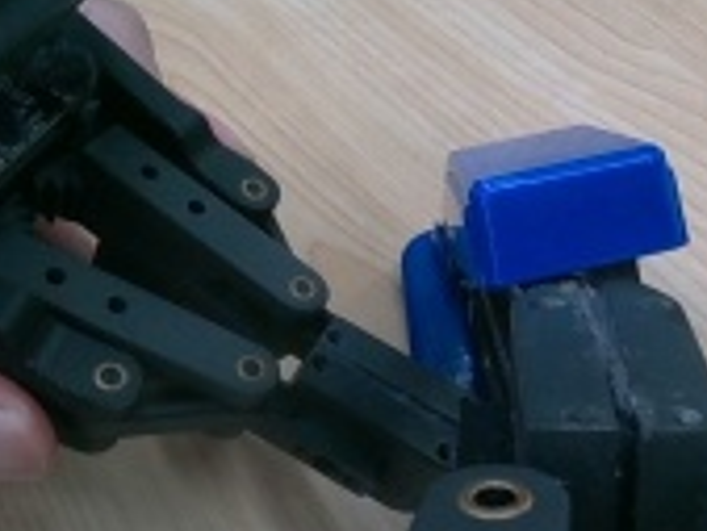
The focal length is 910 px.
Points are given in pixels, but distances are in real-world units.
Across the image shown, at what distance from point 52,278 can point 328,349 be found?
0.05 metres

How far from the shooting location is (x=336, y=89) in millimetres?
305

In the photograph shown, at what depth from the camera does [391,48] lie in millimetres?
316

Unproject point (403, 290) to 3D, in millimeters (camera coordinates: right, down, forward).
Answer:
(13, 6, 228)

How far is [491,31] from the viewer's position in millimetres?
313

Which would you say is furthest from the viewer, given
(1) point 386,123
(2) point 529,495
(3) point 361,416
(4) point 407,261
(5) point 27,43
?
(1) point 386,123

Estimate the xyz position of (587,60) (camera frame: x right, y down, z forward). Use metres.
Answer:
(0.076, -0.067, 0.290)

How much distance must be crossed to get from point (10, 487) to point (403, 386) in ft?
0.34

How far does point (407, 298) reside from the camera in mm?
223

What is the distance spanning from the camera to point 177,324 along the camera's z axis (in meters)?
0.15

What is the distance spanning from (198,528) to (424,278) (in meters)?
0.08

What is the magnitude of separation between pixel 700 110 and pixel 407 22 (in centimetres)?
11.2

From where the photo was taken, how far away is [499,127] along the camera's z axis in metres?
0.28

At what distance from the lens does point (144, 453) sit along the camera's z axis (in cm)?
21.8

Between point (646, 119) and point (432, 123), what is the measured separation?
6.5 centimetres

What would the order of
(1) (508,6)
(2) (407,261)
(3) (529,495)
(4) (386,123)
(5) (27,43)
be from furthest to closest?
(1) (508,6) > (4) (386,123) > (2) (407,261) > (5) (27,43) > (3) (529,495)

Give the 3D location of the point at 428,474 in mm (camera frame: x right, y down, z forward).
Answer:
(14, 38, 162)

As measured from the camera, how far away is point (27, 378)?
0.482 feet

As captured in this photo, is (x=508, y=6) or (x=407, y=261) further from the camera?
(x=508, y=6)

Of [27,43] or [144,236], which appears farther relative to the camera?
[144,236]

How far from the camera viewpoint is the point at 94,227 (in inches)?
6.99

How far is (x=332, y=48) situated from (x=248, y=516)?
0.18 meters

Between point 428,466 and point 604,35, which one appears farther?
point 604,35
